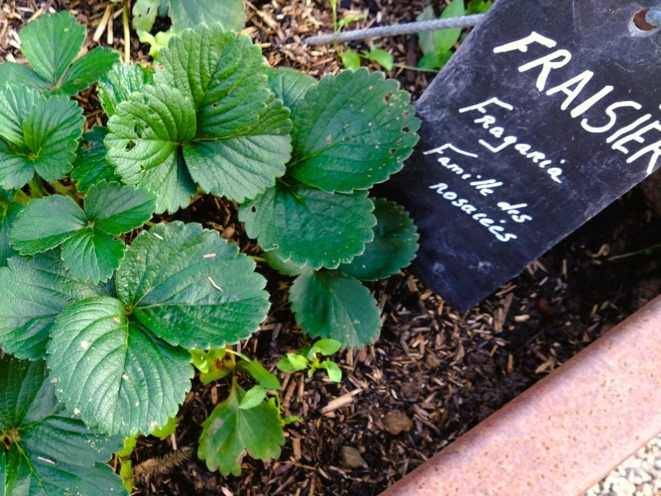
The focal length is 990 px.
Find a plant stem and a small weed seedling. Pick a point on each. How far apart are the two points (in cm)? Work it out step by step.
Plant stem: at (125, 31), depth ≈ 52.6 cm
Small weed seedling: at (349, 53), depth ≈ 54.3 cm
Difference across the image ≈ 12.1 cm
Depth difference = 54.3 - 52.6 = 1.7 cm
Total distance = √(difference across the image² + depth difference²) = √(12.1² + 1.7²) = 12.2 cm
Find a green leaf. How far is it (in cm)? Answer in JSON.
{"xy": [201, 122], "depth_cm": 45.9}
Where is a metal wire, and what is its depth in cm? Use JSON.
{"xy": [397, 29], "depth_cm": 49.9}
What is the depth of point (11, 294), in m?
0.431
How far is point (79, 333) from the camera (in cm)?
42.1
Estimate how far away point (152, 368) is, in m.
0.431
